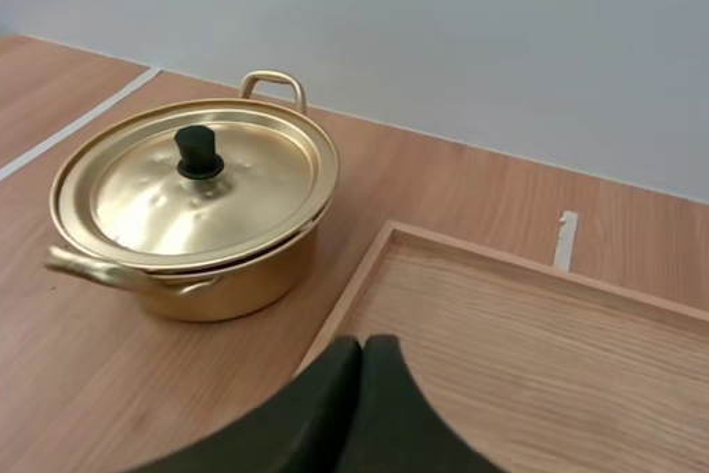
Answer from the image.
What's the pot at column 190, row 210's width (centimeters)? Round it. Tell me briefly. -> Somewhere near 17 cm.
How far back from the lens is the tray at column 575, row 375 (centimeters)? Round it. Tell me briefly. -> 32 cm or so.
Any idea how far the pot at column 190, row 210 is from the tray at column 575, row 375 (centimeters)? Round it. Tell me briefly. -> 25 cm or so.
